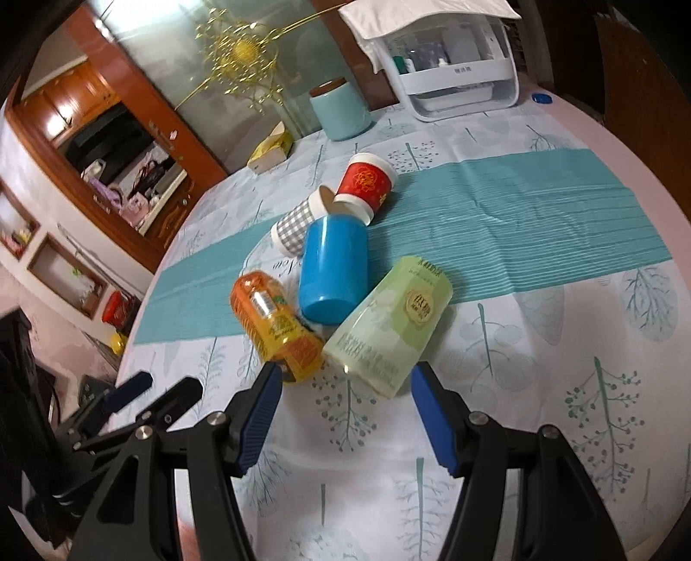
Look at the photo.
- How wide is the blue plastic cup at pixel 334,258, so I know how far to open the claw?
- About 6.3 centimetres.
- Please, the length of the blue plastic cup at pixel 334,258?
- About 11.2 centimetres.
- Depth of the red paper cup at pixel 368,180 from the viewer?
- About 29.2 centimetres.
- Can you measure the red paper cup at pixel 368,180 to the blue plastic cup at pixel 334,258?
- About 12.1 centimetres.
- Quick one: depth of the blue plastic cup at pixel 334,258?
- About 24.1 centimetres.
